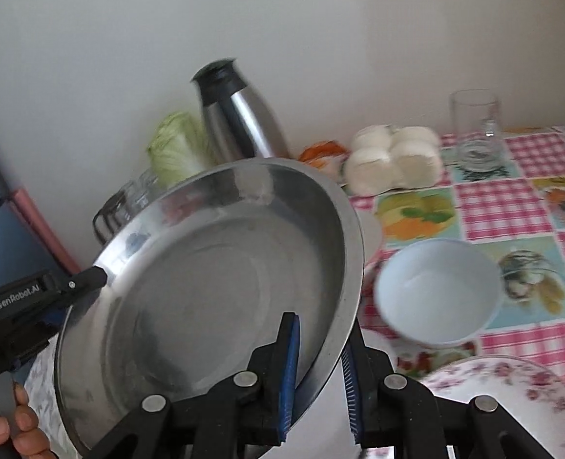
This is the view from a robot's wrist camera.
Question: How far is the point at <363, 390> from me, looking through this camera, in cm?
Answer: I'd estimate 7.0 cm.

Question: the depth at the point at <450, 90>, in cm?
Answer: Its depth is about 48.1 cm.

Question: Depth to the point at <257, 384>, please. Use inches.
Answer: Roughly 2.9 in.

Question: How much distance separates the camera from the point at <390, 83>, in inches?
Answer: 20.5 in, roughly.

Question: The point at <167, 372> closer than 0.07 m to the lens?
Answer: no

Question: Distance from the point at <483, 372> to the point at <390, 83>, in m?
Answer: roughly 0.532 m

